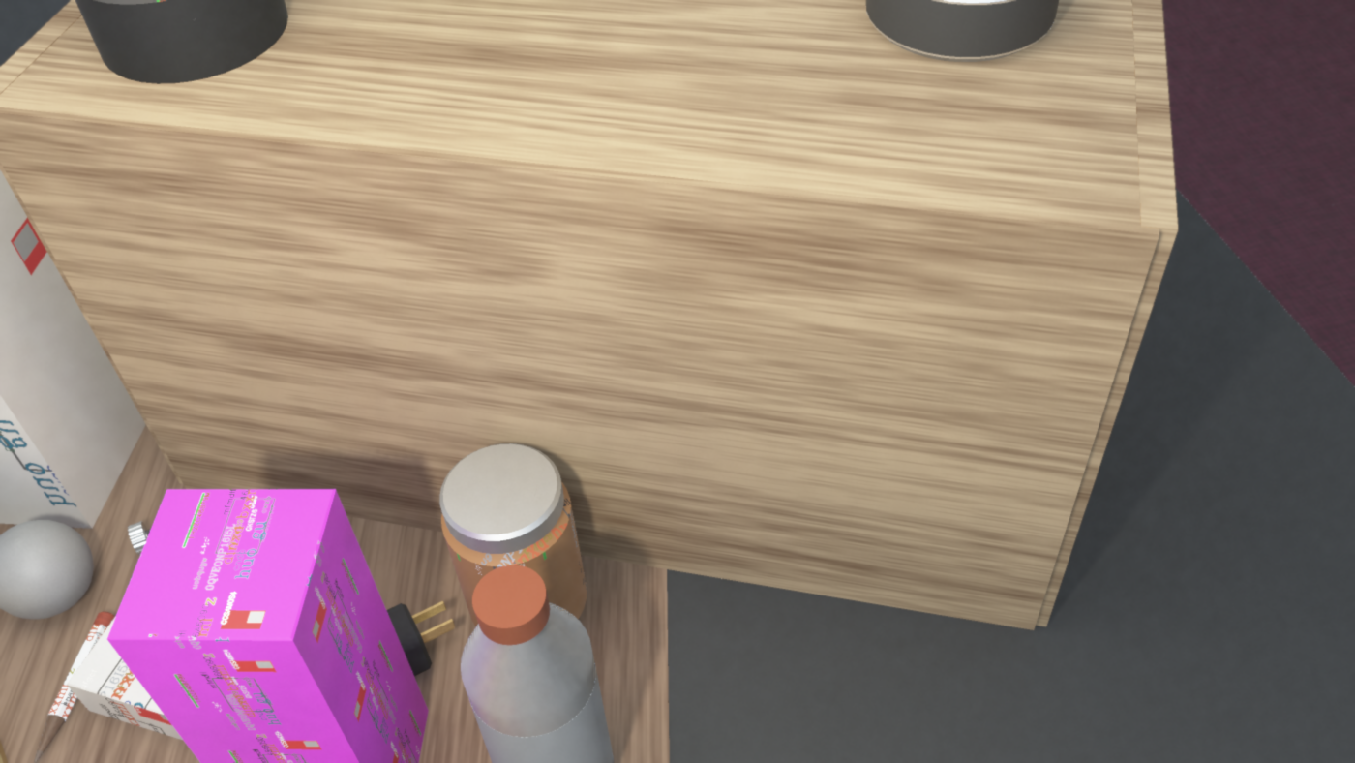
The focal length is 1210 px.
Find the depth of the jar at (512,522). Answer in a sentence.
The camera is separated from the jar at (512,522) by 0.589 m.
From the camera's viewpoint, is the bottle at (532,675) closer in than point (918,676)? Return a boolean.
true
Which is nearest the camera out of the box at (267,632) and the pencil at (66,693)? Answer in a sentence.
When the box at (267,632) and the pencil at (66,693) are compared by distance to the camera, the closer is the box.
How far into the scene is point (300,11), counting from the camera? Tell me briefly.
The z-distance from the camera to point (300,11) is 0.587 m.
